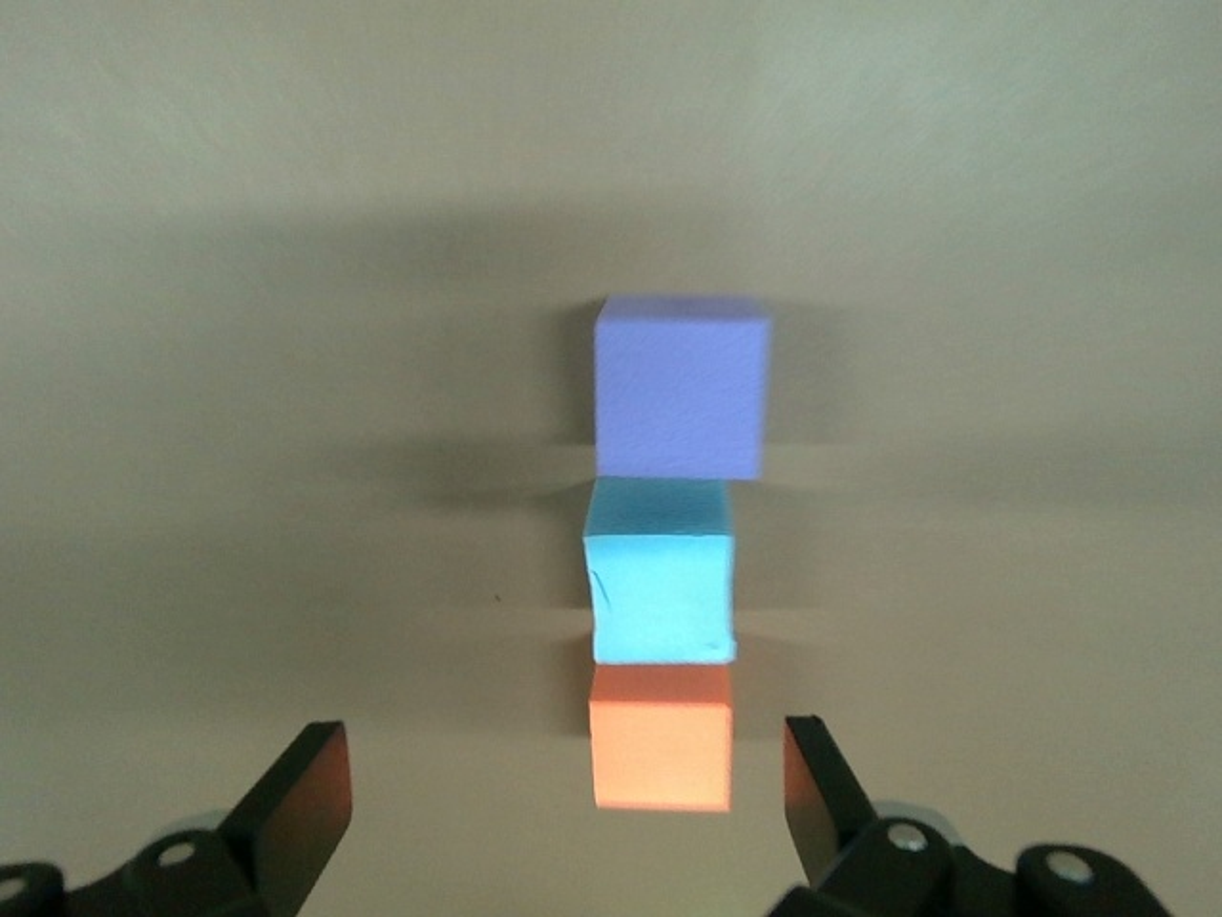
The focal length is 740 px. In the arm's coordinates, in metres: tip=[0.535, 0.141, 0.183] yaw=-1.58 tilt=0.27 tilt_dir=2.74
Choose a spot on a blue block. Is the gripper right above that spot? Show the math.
Blue block: at (659, 539)
Where the gripper would land: (629, 449)
Offset right in the image ≈ 0.016 m
Offset up in the image ≈ -0.015 m
Image right, in the arm's axes = (cos(yaw), sin(yaw)) = (cos(-1.58), sin(-1.58)) = (-0.009, -1.000)
Image up, in the arm's axes = (-sin(yaw), cos(yaw)) = (1.000, -0.009)
Move = offset right × image right + offset up × image up = 0.016 × (-0.009, -1.000) + (-0.015) × (1.000, -0.009) = (-0.015, -0.016) m
New position = tip + move = (0.535, 0.141) + (-0.015, -0.016) = (0.520, 0.125) m
Distance to move = √((-0.015)² + (-0.016)²) = 0.022 m
Lined up (within 0.02 m)? 0.022 ≥ 0.02, so no
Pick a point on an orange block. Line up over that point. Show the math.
Orange block: at (659, 717)
Where the gripper would land: (629, 449)
Offset right in the image ≈ 0.016 m
Offset up in the image ≈ -0.104 m
Image right, in the arm's axes = (cos(yaw), sin(yaw)) = (cos(-1.58), sin(-1.58)) = (-0.009, -1.000)
Image up, in the arm's axes = (-sin(yaw), cos(yaw)) = (1.000, -0.009)
Move = offset right × image right + offset up × image up = 0.016 × (-0.009, -1.000) + (-0.104) × (1.000, -0.009) = (-0.104, -0.015) m
New position = tip + move = (0.535, 0.141) + (-0.104, -0.015) = (0.431, 0.126) m
Distance to move = √((-0.104)² + (-0.015)²) = 0.105 m
Lined up before the move (within 0.02 m)? 0.105 ≥ 0.02, so no
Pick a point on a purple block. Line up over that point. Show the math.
Purple block: at (680, 362)
Where the gripper would land: (629, 449)
Offset right in the image ≈ 0.022 m
Offset up in the image ≈ 0.055 m
Image right, in the arm's axes = (cos(yaw), sin(yaw)) = (cos(-1.58), sin(-1.58)) = (-0.009, -1.000)
Image up, in the arm's axes = (-sin(yaw), cos(yaw)) = (1.000, -0.009)
Move = offset right × image right + offset up × image up = 0.022 × (-0.009, -1.000) + 0.055 × (1.000, -0.009) = (0.055, -0.022) m
New position = tip + move = (0.535, 0.141) + (0.055, -0.022) = (0.590, 0.119) m
Distance to move = √(0.055² + (-0.022)²) = 0.059 m
Lined up before the move (within 0.02 m)? 0.059 ≥ 0.02, so no
